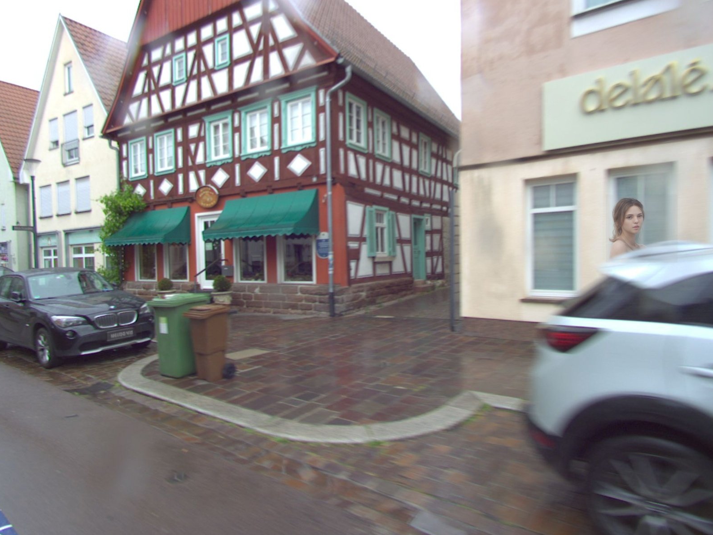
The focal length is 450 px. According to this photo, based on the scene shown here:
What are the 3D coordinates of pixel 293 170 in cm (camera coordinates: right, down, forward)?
(-163, -240, 1135)

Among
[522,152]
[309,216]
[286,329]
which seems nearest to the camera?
[522,152]

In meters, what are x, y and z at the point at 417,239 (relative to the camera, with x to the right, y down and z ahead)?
(2.11, -0.93, 15.72)

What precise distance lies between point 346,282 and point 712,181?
7.04m

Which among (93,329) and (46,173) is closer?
(93,329)

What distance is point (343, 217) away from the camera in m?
11.0

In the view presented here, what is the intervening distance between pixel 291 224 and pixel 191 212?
4918mm

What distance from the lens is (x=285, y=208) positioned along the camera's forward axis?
11164 millimetres

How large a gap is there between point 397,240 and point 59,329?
31.2 feet

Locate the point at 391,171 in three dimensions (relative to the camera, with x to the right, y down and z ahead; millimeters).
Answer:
(1020, -2769, 13455)

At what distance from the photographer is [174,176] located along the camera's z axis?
45.2 feet

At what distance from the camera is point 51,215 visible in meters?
19.4

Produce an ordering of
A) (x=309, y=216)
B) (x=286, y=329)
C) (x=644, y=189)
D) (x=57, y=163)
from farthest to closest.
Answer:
(x=57, y=163)
(x=286, y=329)
(x=309, y=216)
(x=644, y=189)

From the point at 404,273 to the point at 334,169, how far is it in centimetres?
462

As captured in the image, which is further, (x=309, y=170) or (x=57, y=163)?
(x=57, y=163)

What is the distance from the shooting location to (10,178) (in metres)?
23.0

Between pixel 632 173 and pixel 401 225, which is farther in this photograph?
pixel 401 225

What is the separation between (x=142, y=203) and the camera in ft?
47.1

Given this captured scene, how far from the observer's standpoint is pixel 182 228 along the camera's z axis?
1338 centimetres

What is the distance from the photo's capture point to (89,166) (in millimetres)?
17700

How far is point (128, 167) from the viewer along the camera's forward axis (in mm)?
14965

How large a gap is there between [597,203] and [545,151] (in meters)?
1.07

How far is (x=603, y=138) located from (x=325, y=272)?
6426 millimetres
